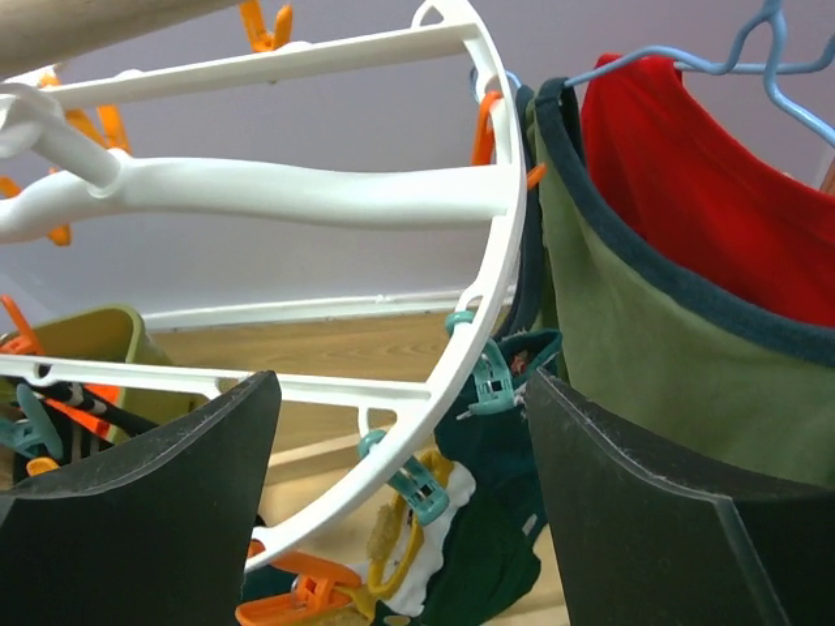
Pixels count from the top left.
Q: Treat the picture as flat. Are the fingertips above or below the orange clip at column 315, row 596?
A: The fingertips appear above the orange clip at column 315, row 596 in the picture.
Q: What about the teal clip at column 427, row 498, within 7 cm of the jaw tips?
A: No.
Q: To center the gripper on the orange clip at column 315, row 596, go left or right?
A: Left, that's it.
